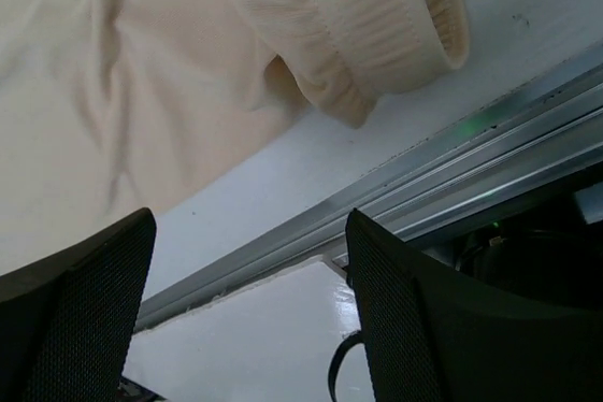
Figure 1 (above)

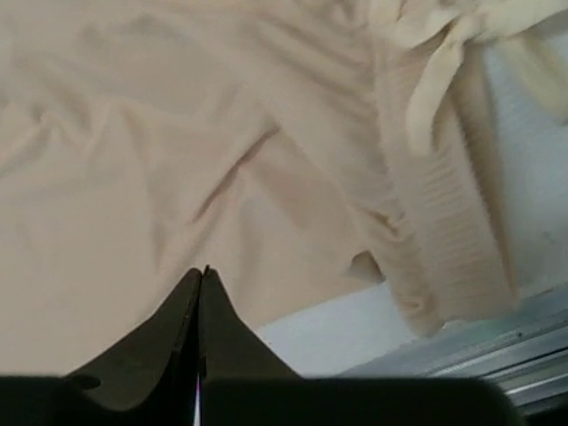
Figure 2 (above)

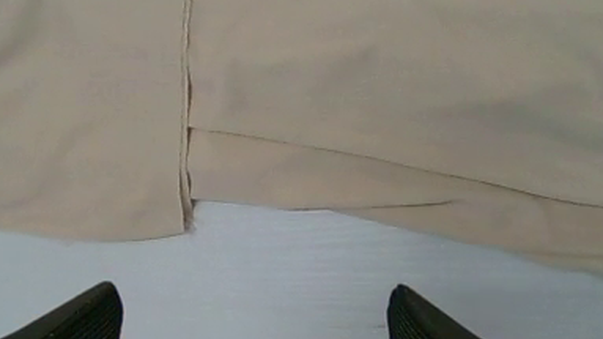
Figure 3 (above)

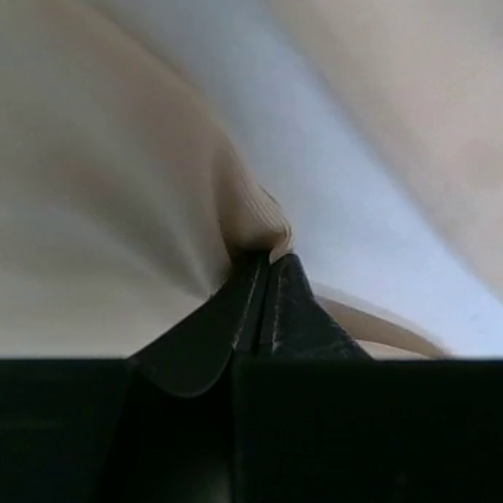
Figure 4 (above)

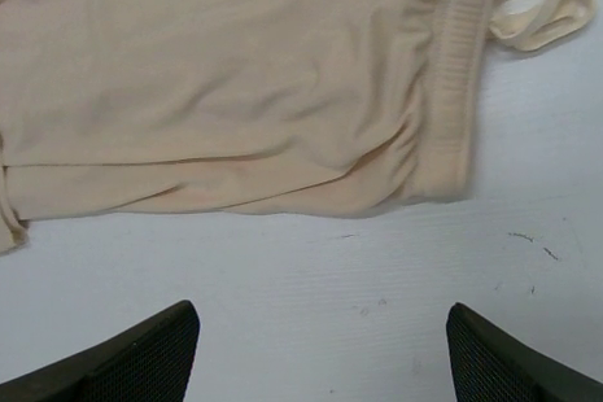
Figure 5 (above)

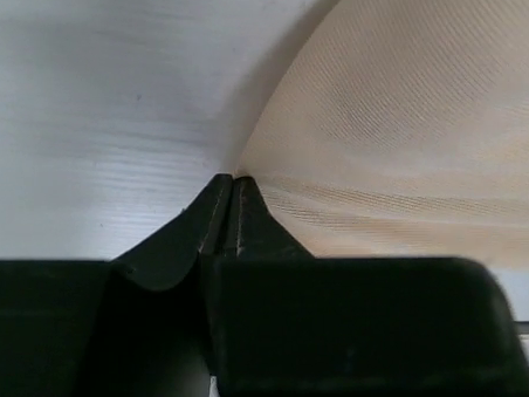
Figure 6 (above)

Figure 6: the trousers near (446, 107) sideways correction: Right: 6.2 cm
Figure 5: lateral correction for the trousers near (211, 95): Left
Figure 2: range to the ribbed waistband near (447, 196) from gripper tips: 12.9 cm
